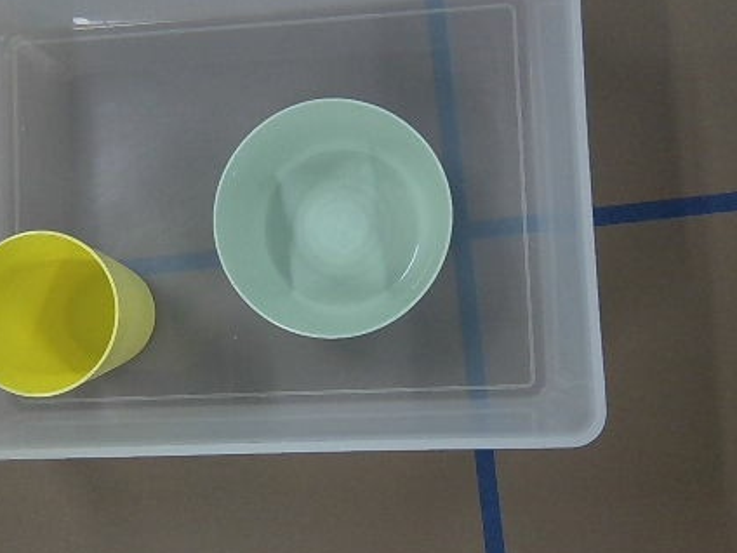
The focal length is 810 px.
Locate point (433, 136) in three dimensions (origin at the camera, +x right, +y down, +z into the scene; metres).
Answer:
(0.036, -0.077, 0.447)

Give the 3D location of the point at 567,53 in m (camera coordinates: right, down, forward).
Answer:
(0.087, -0.097, 0.354)

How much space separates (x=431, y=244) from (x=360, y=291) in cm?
4.9

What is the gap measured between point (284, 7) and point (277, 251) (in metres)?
0.137

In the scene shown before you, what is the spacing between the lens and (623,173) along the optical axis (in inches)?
17.24

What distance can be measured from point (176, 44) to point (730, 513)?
15.52 inches

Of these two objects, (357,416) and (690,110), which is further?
(690,110)

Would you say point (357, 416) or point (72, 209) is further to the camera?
point (72, 209)

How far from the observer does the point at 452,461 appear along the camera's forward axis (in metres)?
0.435

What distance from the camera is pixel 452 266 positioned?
1.449ft

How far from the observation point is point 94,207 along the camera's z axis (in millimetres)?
459

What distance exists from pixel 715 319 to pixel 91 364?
33.7 centimetres

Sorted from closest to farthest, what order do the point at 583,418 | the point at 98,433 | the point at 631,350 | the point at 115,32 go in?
the point at 583,418
the point at 98,433
the point at 631,350
the point at 115,32

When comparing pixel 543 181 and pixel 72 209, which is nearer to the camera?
pixel 543 181

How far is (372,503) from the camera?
43.7 cm

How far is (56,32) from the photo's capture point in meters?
0.467

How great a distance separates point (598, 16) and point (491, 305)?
6.62 inches

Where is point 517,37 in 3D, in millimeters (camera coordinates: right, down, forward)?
(81, -131, 445)

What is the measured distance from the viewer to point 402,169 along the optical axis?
43.9cm

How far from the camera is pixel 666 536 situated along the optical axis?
0.424m

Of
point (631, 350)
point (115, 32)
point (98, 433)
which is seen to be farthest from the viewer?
point (115, 32)

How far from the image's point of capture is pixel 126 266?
428 mm

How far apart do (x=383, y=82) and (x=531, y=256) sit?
126 mm
